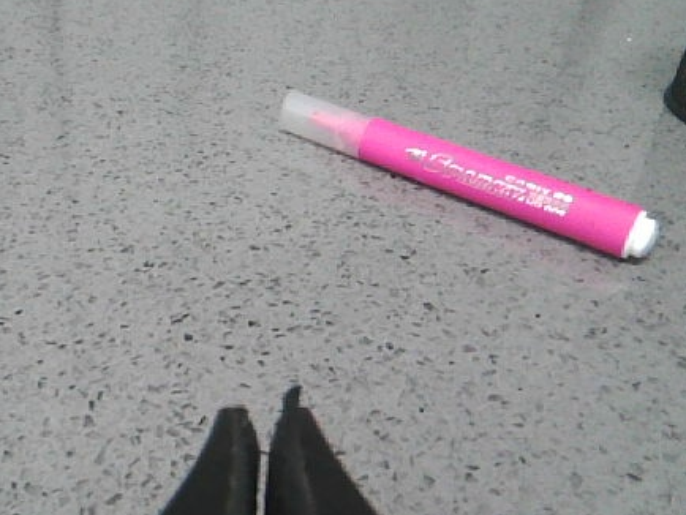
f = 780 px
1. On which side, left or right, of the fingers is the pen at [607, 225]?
right
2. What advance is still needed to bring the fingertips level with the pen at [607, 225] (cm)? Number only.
12.2
